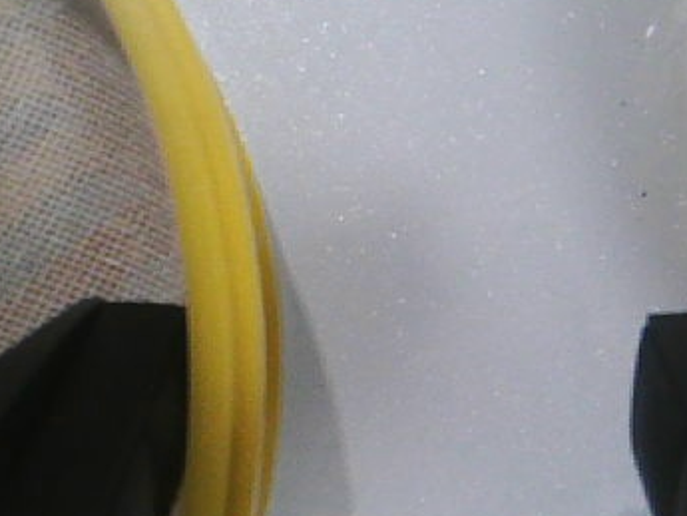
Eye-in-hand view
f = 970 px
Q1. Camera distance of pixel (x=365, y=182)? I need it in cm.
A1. 17.9 cm

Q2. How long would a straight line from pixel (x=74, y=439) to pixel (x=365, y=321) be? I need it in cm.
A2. 8.9 cm

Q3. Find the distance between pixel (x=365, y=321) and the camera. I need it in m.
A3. 0.178 m

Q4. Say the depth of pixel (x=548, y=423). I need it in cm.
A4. 17.7 cm

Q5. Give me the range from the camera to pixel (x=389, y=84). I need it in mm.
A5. 181 mm

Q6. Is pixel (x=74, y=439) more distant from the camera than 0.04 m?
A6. yes

